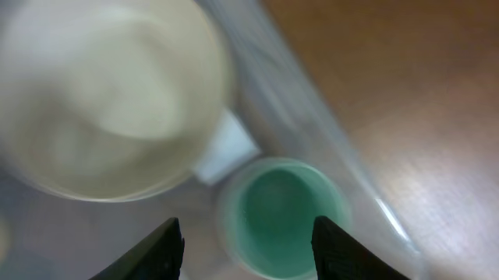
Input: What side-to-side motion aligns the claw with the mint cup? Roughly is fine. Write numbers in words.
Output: Right by thirty-four millimetres
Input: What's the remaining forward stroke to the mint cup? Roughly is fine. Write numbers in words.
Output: One hundred sixty-three millimetres
